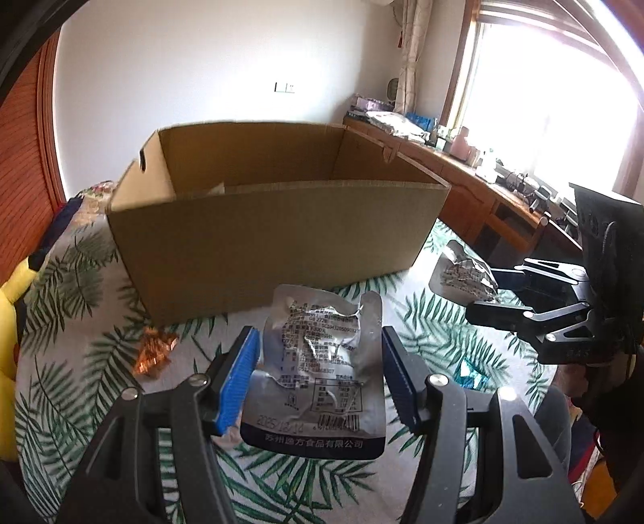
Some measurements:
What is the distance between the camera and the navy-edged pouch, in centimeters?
9.7
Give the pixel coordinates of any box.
(282, 226)
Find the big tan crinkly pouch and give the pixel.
not in view
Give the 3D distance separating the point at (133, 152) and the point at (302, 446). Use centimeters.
212.7
